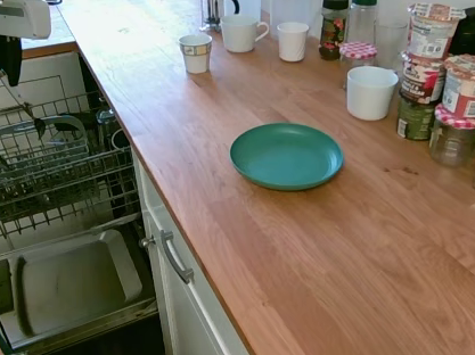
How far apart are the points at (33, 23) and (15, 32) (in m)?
0.05
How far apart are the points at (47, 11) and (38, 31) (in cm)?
4.4
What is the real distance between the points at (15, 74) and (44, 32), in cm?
12.4
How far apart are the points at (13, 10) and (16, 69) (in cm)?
12.0
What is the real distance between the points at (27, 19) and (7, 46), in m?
0.09
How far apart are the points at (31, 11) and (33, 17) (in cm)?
1.0
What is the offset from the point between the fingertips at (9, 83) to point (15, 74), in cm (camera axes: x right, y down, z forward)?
1.6, -1.7, -0.9
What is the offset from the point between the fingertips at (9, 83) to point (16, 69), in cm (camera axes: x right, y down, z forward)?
1.9, -2.6, -1.0
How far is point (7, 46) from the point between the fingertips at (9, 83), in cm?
7.9
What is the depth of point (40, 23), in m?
0.81
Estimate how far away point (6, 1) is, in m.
0.81
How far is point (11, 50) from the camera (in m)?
0.85
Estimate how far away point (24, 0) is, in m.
0.79
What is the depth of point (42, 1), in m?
0.82
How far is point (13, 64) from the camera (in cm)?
86.8
